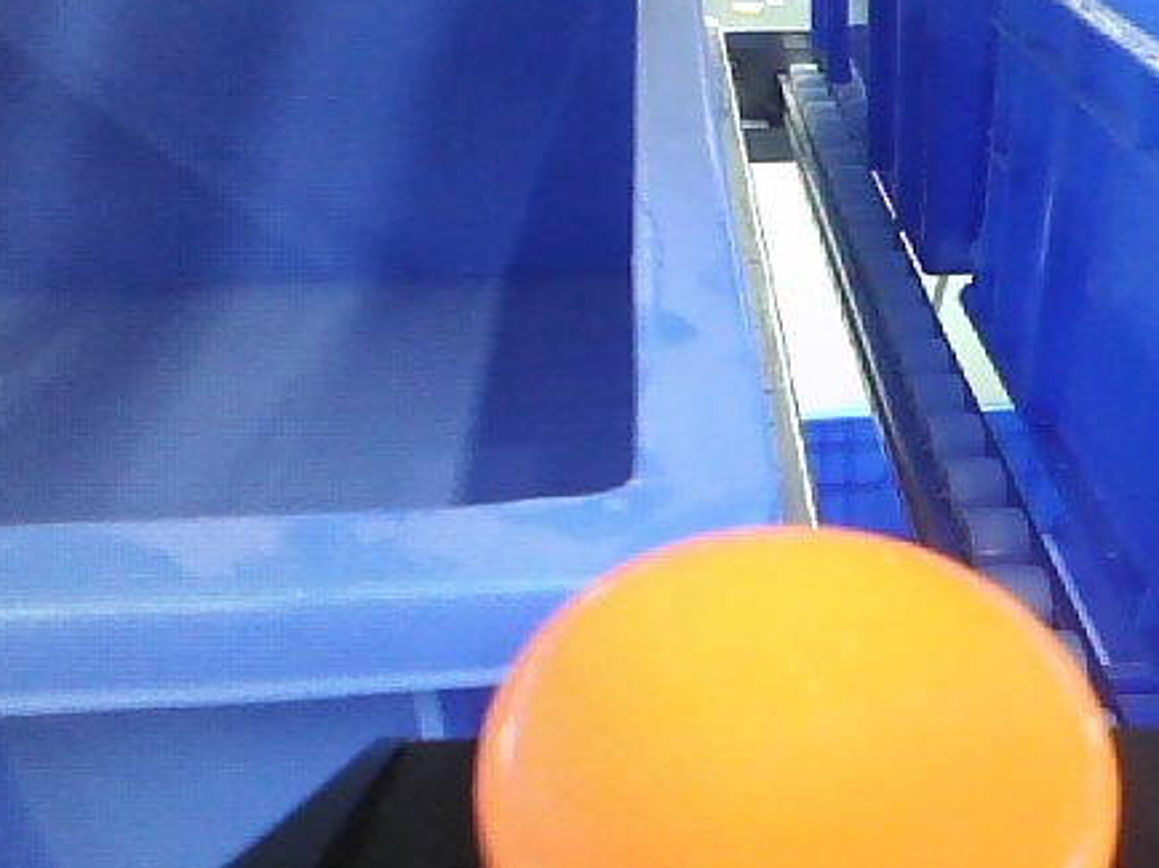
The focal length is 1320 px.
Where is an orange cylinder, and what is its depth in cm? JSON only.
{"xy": [799, 759], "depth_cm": 9.1}
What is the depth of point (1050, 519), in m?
0.457
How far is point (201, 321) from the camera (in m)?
0.555
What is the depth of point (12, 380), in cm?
51.4
